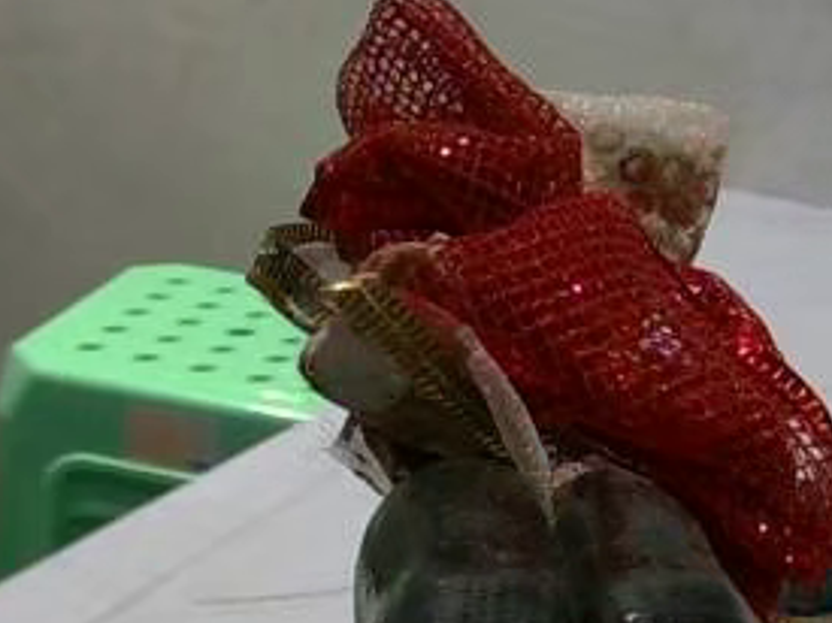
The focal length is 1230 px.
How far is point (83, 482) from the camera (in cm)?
80.8
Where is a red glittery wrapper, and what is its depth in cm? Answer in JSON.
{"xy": [636, 361], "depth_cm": 10.4}
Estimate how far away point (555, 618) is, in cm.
7.3
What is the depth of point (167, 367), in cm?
81.7
